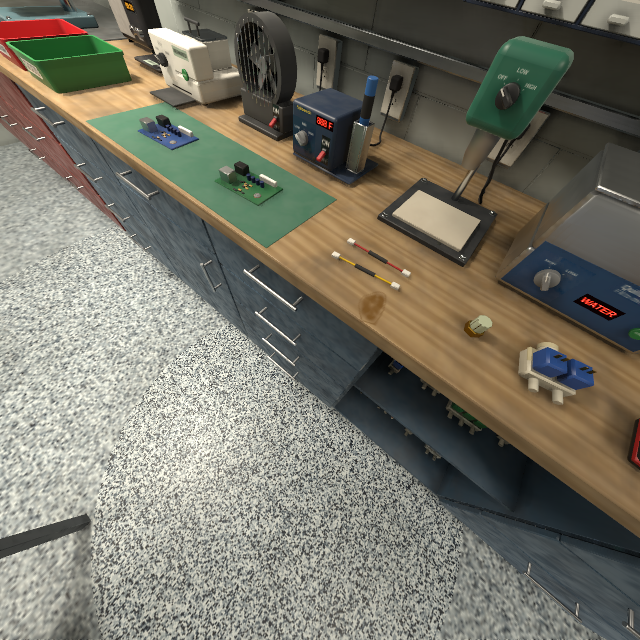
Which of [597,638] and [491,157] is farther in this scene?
[597,638]

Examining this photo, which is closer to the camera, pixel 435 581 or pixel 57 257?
pixel 435 581

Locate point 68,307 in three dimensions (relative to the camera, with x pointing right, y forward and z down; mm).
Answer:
(-1439, 1314, -72)

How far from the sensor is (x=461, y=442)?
2.275ft

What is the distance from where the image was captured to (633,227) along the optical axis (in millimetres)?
314

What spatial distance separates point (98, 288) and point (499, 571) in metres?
2.442

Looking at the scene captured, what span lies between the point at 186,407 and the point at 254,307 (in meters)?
0.705

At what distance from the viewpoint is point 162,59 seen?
2.331 feet

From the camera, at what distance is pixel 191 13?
967 mm

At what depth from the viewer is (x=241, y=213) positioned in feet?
1.655

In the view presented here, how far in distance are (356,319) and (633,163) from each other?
496 millimetres

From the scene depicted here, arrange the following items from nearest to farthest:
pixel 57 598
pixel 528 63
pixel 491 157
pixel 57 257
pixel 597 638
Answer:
pixel 528 63, pixel 491 157, pixel 57 598, pixel 597 638, pixel 57 257

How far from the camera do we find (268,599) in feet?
2.717

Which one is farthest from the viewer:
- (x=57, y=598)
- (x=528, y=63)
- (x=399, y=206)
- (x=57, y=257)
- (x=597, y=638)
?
(x=57, y=257)

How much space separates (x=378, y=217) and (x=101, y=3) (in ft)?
6.958

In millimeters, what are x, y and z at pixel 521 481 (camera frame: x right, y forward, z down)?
(577, 657, 462)

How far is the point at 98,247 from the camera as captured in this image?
5.088 feet

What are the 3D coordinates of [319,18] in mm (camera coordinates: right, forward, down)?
(-2, 696, -915)

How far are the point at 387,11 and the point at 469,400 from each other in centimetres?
99.0

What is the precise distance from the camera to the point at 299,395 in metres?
1.196

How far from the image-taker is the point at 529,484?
24.90 inches

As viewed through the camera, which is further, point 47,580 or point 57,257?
point 57,257

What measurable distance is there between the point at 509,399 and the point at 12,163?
11.575ft
